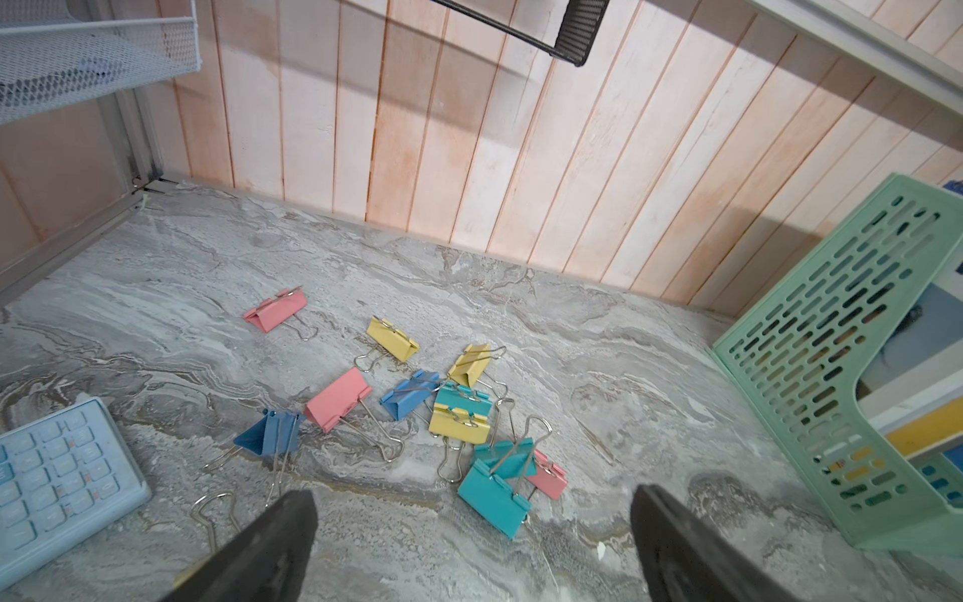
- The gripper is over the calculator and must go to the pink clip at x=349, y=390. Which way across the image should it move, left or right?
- right
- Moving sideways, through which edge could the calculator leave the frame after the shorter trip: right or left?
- left
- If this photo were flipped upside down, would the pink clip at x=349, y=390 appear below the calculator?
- yes
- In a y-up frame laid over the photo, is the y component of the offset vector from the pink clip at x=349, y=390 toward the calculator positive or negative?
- negative
